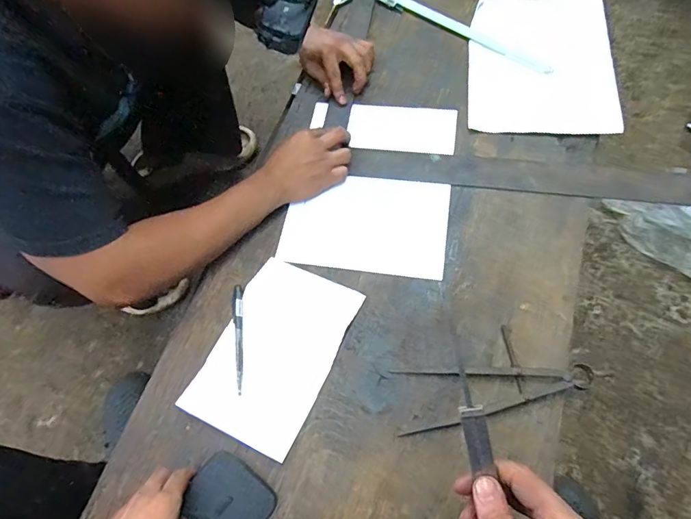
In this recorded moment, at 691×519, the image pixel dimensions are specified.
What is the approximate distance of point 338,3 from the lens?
0.853m

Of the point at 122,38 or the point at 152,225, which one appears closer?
the point at 152,225

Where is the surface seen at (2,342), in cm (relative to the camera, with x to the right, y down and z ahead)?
(-66.2, 15.9, 89.1)

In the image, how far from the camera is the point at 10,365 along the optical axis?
0.871 m

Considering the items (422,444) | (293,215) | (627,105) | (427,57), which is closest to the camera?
(422,444)

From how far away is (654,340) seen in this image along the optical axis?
812 mm

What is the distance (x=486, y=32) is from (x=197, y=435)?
0.746m

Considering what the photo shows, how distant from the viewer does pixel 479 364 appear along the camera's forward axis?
20.64 inches

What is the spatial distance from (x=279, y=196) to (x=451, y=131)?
0.898 ft

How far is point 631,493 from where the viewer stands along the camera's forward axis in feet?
2.323

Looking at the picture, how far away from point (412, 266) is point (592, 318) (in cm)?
45.0

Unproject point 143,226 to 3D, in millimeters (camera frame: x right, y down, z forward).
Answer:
(-229, -37, 523)

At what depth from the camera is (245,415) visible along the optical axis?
1.699 ft

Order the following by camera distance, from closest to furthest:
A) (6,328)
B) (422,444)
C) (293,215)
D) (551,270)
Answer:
1. (422,444)
2. (551,270)
3. (293,215)
4. (6,328)

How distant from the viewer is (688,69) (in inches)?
45.06

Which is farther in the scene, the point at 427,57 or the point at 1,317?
the point at 1,317

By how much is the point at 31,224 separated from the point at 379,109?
59.0 centimetres

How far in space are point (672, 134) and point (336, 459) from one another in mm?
1040

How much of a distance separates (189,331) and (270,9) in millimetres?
391

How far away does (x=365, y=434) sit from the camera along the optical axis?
0.498 m

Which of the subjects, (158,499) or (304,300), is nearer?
(158,499)

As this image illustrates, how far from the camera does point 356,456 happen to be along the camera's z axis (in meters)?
0.489

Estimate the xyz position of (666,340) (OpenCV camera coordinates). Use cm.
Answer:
(56.4, 14.2, 81.1)
